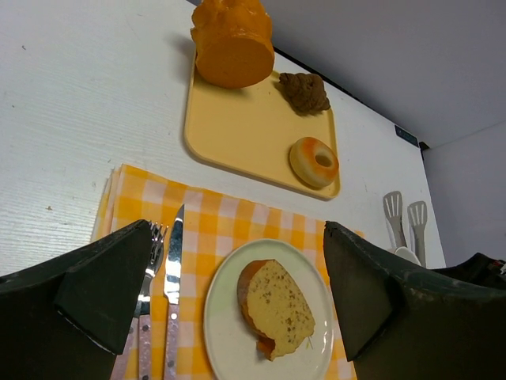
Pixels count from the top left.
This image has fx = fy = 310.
- tcp to the donut along the approach axis, how far
- 27.8 cm.
- what's the forward distance to the yellow tray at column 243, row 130 from the fingertips along the approach axis
- 30.5 cm.
- By how much should the gripper move forward to bring its tips level with the bread at column 274, row 308?
- 5.1 cm.
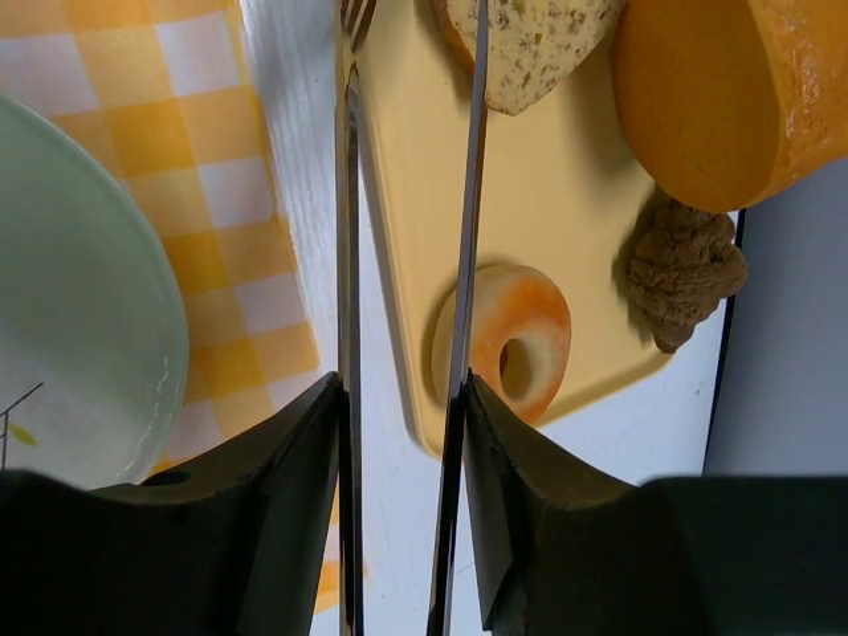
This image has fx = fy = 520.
- tcp to the bread at column 539, row 39 along the approach axis, how far
- 16.5 cm.
- what's the forward distance to the yellow tray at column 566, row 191 from the fingertips along the approach axis
- 16.7 cm.
- By how much should the gripper move forward to bring its tips level with the donut?
- 8.6 cm.
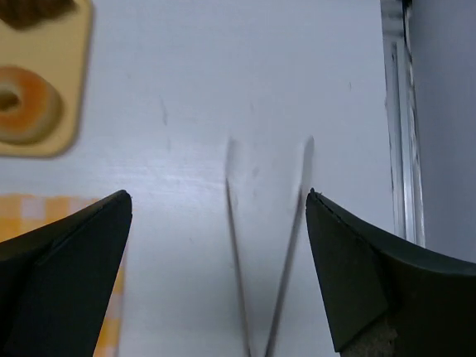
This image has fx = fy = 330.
- tcp to the donut at column 13, row 106 along the approach axis, how far
- 18.8 cm.
- what's the forward distance to the yellow tray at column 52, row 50 from the fingertips along the approach axis
- 27.2 cm.
